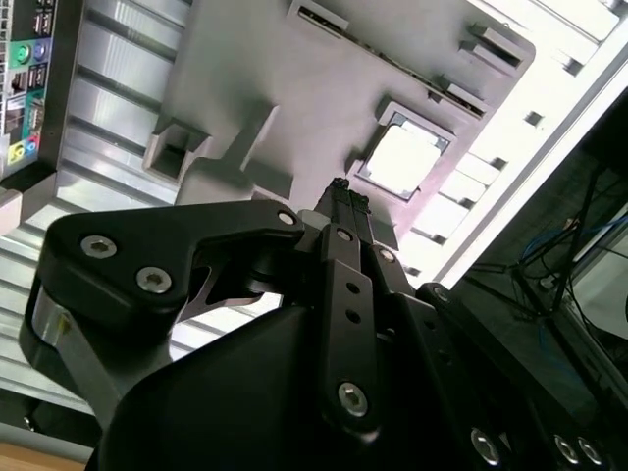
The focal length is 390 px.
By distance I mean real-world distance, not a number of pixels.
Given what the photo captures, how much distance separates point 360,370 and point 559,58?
0.958ft

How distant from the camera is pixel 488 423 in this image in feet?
0.230

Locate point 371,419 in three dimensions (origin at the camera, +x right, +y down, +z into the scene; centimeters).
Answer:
(0.9, 3.0, 6.2)

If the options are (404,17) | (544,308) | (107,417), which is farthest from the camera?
(544,308)

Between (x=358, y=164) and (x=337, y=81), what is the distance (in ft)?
0.197

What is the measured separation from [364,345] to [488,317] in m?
1.543

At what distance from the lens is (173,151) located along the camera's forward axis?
0.950ft

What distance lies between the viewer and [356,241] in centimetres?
12.0

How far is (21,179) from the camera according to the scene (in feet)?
0.906

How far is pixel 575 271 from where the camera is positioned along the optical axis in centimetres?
119.7

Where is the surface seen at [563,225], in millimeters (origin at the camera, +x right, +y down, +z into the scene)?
(814, -27, 1250)

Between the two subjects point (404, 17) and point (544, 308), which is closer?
point (404, 17)

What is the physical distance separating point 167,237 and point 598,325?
1606 mm

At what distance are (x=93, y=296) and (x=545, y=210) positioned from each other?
1.397 m

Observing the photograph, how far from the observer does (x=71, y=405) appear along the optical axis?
1.556 ft

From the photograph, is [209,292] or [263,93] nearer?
[209,292]

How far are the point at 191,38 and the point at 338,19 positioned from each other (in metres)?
0.101

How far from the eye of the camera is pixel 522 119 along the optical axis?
28.7 centimetres

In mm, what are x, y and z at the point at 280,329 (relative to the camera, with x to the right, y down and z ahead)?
(-7, 19, 79)

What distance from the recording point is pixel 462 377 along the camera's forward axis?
79mm

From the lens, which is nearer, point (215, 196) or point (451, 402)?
point (451, 402)

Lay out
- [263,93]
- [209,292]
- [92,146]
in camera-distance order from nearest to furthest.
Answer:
[209,292], [263,93], [92,146]

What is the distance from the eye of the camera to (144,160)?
0.265 metres
